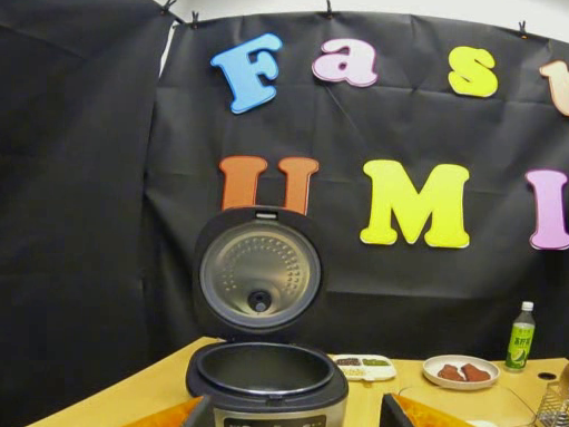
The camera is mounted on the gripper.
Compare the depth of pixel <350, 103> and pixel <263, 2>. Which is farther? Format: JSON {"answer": "pixel <263, 2>"}
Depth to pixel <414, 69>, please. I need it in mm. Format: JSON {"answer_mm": 1077}
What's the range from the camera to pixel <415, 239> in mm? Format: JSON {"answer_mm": 1001}
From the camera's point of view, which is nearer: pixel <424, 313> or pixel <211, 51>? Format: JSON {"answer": "pixel <424, 313>"}
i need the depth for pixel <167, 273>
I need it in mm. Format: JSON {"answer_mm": 1086}
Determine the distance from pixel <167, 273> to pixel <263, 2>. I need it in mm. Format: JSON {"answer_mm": 1314}
